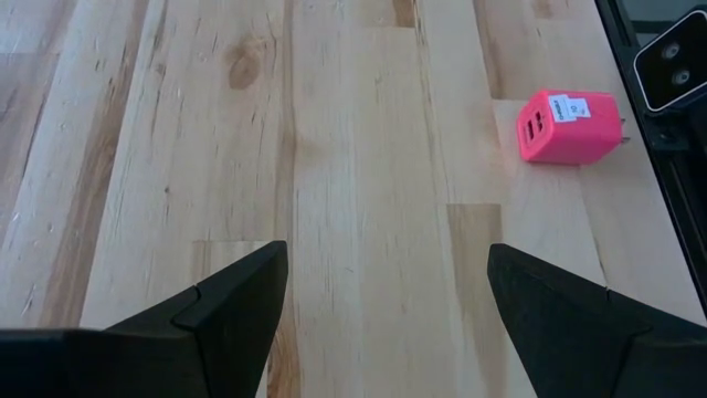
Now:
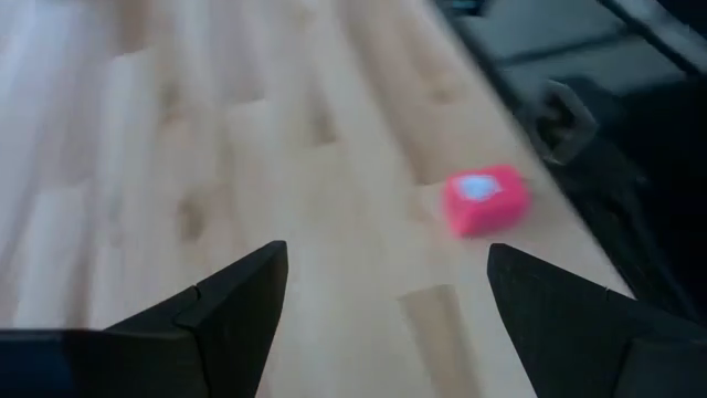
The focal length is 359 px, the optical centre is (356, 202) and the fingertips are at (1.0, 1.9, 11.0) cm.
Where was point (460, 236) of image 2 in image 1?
[527, 162]
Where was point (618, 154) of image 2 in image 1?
out of view
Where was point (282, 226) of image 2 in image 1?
[337, 102]
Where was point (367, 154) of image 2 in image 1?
[445, 50]
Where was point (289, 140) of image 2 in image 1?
[363, 14]
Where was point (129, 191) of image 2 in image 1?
[178, 17]
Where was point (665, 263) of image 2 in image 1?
out of view
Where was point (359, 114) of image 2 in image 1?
[446, 5]
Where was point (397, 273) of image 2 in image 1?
[449, 181]
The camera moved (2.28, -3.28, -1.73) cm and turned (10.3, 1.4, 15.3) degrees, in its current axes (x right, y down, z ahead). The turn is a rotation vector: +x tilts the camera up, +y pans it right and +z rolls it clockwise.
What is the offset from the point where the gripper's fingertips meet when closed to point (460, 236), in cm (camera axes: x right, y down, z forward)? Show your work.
Match in image 1: (527, 162)
Lens distortion: small
Corrected for the turn = (527, 162) rotated by (-10.3, -1.4, -15.3) degrees = (506, 185)
Disparity in y = 185 - 236 = -51 px
Pixels from centre = 185 - 202 = -17 px
Depth = (focal length * move down - pixels from centre * move ahead) / disparity = (359 * (-3.28) - (-17) * (-1.73)) / (-51) = (-1177.52 - 29.41) / (-51) = -1206.93 / (-51) = 23.7 cm
Right of the camera = (x - centre x) * depth / focal length = (460 - 356) * 23.7 / 359 = 6.9 cm
Down from the camera = (y - centre y) * depth / focal length = (236 - 202) * 23.7 / 359 = 2.2 cm
Offset = (right, down, depth) - fingertips = (6.9, 2.2, 23.7) - (1.0, 1.9, 11.0) = (5.9, 0.3, 12.7) cm
Between the fingers? no
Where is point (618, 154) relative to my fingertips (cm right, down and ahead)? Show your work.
Match in image 1: out of view, so can't triangulate
Depth ~ 22.1 cm
Right of the camera ~ 16.4 cm
Down from the camera ~ -3.0 cm
Offset = (right, down, depth) - fingertips = (16.4, -3.0, 22.1) - (1.0, 1.9, 11.0) = (15.4, -4.9, 11.1) cm
Between the fingers? no
